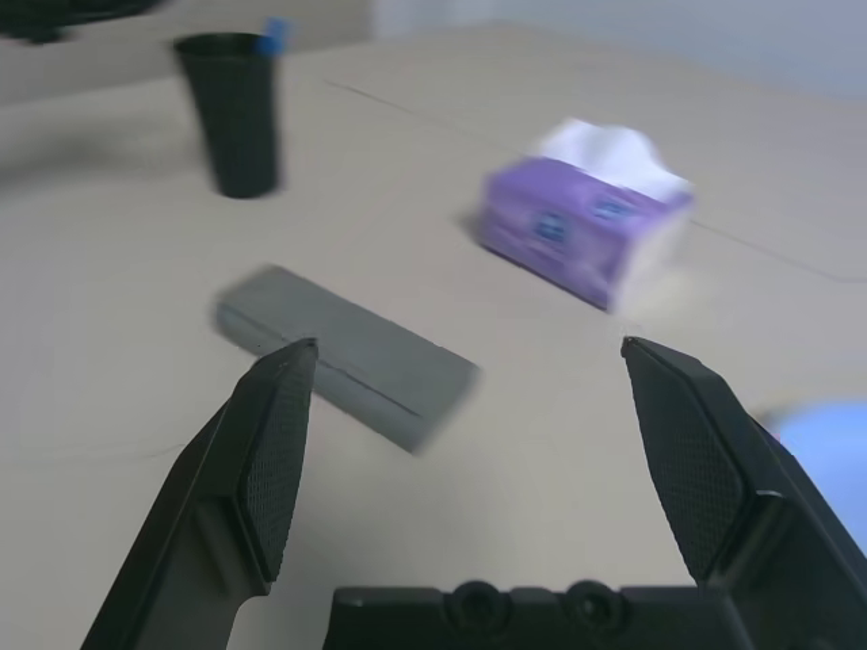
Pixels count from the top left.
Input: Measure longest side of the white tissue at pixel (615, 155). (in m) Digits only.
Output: 0.111
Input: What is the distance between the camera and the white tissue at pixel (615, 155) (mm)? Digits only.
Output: 396
